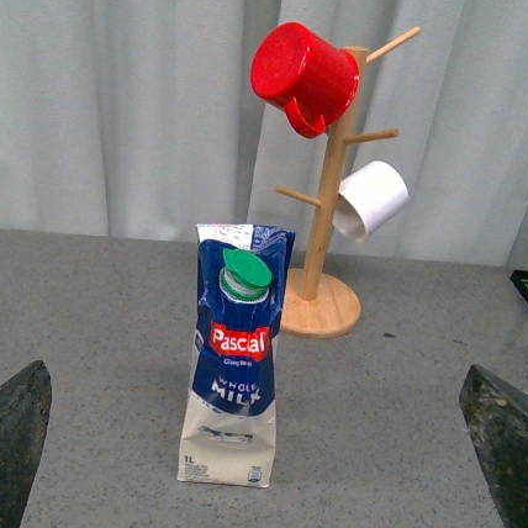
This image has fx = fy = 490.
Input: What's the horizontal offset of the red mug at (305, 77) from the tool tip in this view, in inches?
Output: 2.8 in to the right
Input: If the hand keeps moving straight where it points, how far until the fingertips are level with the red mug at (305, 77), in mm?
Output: 353 mm
